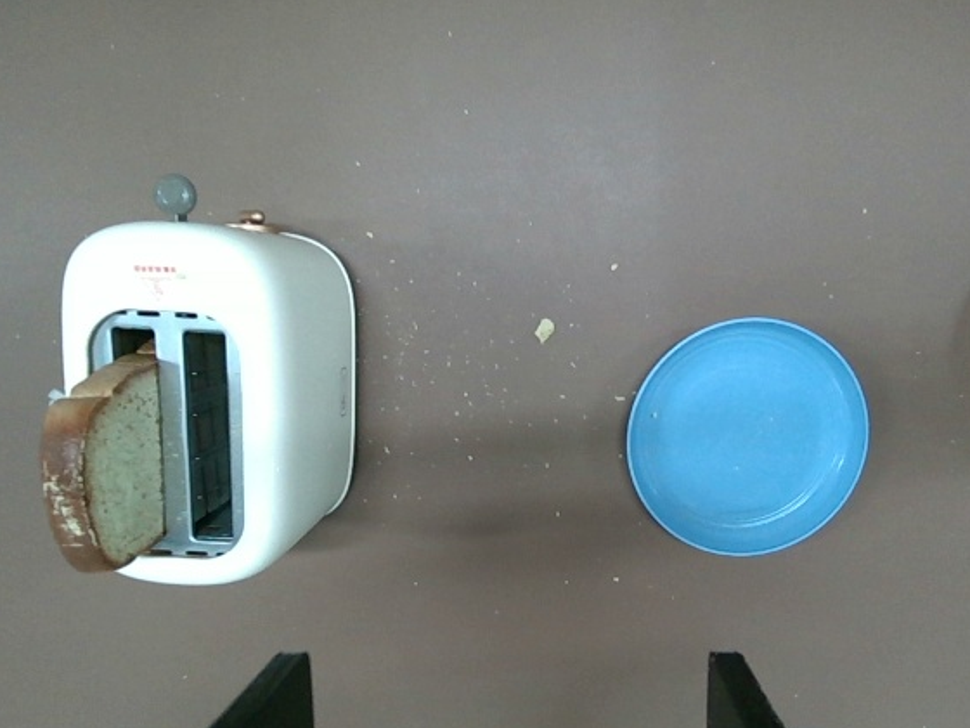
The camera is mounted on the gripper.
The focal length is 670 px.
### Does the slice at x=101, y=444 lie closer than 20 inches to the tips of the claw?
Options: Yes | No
Yes

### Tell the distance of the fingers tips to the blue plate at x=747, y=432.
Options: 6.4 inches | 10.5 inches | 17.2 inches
17.2 inches

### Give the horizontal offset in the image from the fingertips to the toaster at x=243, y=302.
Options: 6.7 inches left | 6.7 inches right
6.7 inches left

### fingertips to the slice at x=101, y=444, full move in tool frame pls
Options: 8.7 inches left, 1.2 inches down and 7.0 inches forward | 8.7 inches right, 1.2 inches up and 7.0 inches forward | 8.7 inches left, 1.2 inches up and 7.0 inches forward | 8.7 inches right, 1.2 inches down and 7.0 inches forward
8.7 inches left, 1.2 inches up and 7.0 inches forward

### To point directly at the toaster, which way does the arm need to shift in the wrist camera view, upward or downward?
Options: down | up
up

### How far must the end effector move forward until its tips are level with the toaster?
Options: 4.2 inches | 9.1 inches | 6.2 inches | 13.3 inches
9.1 inches

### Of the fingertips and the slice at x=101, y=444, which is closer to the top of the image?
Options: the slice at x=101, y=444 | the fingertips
the slice at x=101, y=444

